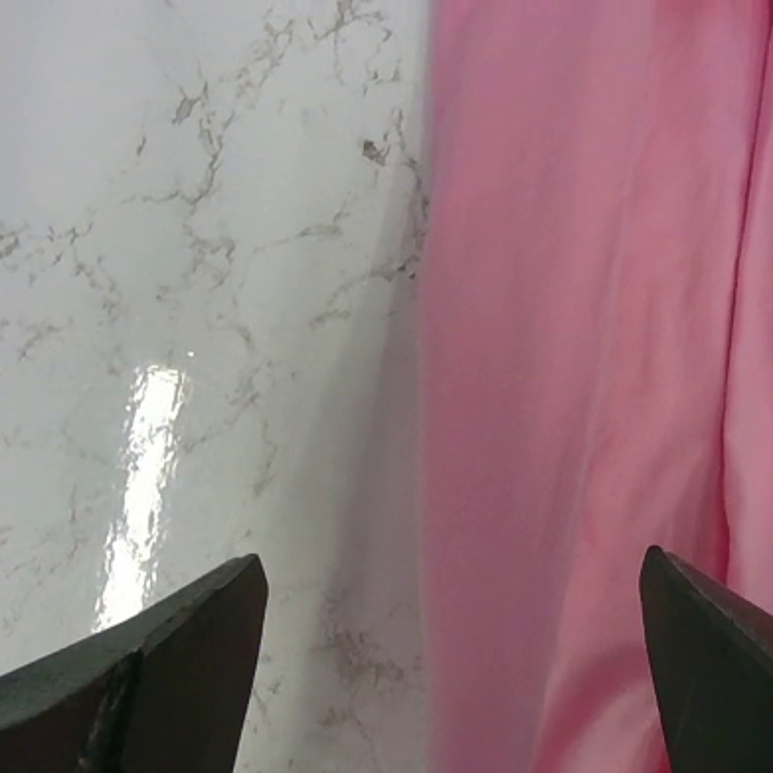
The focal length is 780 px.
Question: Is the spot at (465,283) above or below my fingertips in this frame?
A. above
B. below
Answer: A

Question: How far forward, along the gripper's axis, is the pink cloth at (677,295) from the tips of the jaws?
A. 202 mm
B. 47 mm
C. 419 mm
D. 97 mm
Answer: A

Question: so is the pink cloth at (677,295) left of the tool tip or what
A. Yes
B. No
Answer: B

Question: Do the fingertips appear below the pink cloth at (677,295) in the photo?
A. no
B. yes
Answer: B

